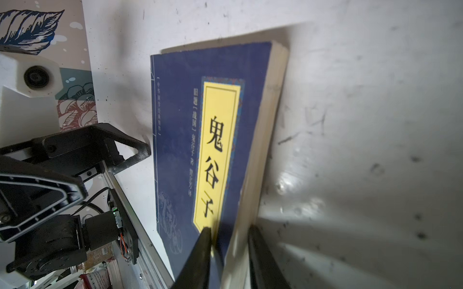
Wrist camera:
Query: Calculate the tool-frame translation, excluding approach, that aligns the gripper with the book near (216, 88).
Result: left: 0.6 centimeters and up: 7.2 centimeters
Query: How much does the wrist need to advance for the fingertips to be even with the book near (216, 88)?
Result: about 2.7 centimeters
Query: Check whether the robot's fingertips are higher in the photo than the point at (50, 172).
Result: nope
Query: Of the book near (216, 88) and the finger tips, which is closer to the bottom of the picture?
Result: the finger tips
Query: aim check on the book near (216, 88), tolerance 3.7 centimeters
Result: nope
